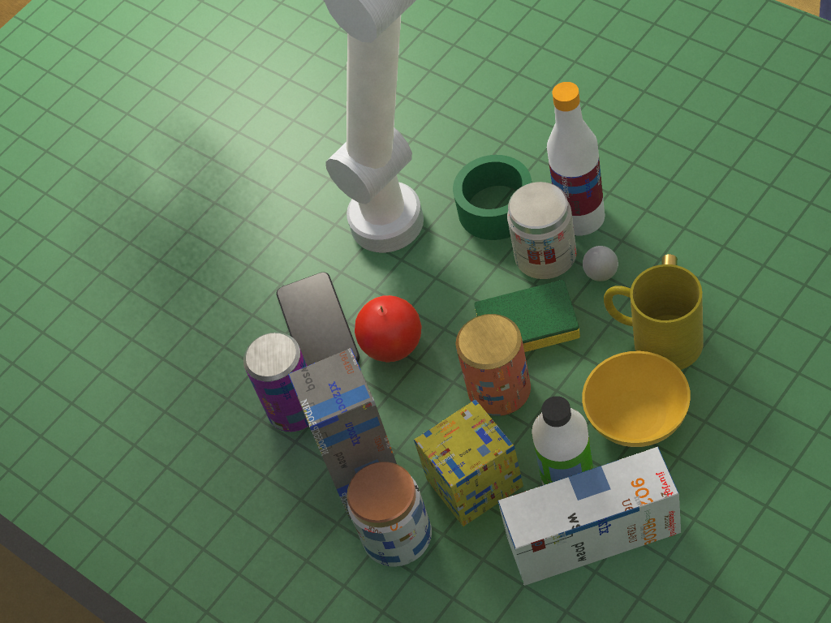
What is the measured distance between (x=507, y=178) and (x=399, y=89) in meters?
0.240

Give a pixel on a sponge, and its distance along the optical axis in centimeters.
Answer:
[536,314], 183.3 centimeters

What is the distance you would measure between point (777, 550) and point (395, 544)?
0.406 metres

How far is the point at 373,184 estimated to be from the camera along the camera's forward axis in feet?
6.051

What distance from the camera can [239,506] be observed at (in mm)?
1779

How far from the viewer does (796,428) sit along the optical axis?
1720 mm

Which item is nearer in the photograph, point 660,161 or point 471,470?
point 471,470

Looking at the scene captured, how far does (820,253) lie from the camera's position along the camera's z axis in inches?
72.70

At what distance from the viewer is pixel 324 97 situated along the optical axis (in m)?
2.125

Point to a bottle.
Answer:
(575,161)

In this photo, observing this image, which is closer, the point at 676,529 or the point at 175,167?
the point at 676,529

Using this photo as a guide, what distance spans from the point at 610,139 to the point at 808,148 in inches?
9.81

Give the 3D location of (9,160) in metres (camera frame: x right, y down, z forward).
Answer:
(-0.567, -0.211, 2.156)

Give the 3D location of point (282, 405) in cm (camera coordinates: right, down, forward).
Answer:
(-15.2, 10.7, 177.0)

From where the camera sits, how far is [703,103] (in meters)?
2.009

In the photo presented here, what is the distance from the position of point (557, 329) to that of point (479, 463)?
238 millimetres

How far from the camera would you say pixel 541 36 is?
6.966ft

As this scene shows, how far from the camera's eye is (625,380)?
1775 millimetres

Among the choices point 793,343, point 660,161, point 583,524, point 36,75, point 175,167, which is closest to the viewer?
point 583,524
